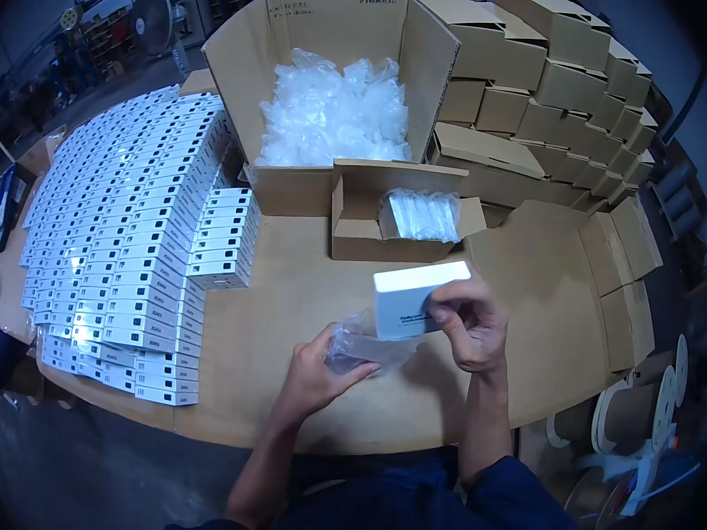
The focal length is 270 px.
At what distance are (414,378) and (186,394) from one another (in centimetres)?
38.8

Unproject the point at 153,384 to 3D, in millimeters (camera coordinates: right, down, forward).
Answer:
(-308, 189, 309)

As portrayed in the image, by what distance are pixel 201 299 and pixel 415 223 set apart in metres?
0.409

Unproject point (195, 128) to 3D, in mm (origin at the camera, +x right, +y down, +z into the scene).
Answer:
(-299, -264, 410)

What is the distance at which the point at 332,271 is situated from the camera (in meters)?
0.514

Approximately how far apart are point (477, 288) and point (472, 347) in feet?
0.216

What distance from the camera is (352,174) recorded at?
19.00 inches

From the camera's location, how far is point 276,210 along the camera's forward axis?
1.742 ft

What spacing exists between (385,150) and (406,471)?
60.3cm

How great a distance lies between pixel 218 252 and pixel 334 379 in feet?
0.904

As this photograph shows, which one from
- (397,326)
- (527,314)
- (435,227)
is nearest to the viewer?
(397,326)

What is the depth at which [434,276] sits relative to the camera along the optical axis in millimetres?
227

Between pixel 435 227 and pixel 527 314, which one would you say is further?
pixel 527 314

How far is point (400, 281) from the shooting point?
22.5cm

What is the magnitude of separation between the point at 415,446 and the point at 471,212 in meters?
0.422

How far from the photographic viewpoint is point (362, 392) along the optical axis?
0.429 metres

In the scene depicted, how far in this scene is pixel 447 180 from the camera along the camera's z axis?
0.426m

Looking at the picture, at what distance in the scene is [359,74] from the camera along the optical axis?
0.451 metres

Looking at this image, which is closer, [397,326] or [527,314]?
[397,326]

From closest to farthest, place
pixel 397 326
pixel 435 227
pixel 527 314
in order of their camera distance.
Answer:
pixel 397 326, pixel 435 227, pixel 527 314

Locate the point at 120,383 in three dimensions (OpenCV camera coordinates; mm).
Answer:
(-385, 201, 296)

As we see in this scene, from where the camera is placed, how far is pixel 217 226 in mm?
433
